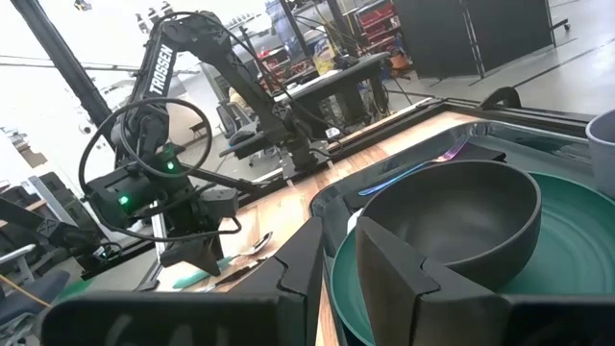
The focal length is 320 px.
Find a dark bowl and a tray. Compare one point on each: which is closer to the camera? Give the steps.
Dark bowl: pixel (459, 208), depth ~ 32.4 cm
Tray: pixel (543, 152), depth ~ 43.3 cm
Comparison: 32.4 < 43.3
Closer: dark bowl
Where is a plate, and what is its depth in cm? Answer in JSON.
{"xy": [569, 268], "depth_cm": 25.0}
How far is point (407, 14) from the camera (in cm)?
412.9
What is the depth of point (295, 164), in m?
0.771
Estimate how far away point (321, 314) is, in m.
0.333
